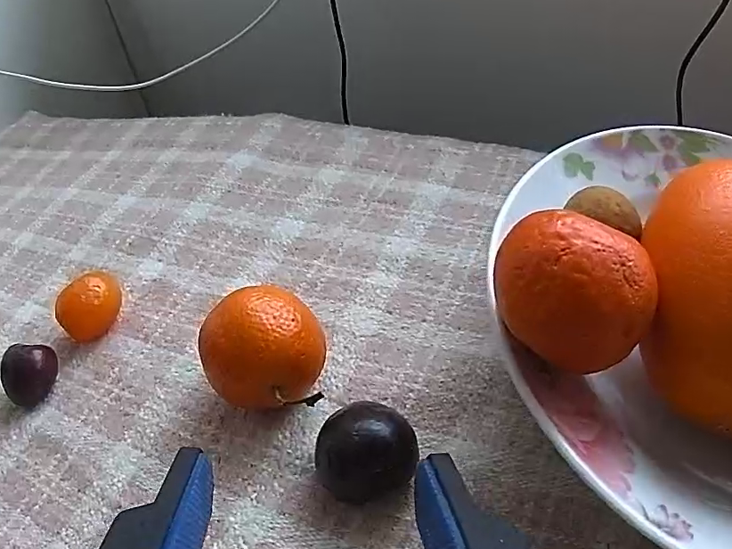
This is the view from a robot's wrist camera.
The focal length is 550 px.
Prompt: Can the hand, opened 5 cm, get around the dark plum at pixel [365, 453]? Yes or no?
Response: Yes.

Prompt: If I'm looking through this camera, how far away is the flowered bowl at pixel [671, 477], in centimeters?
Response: 10.8 cm.

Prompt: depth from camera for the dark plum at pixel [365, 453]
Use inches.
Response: 5.3 in.

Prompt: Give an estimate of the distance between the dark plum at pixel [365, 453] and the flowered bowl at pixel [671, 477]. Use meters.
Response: 0.078 m.

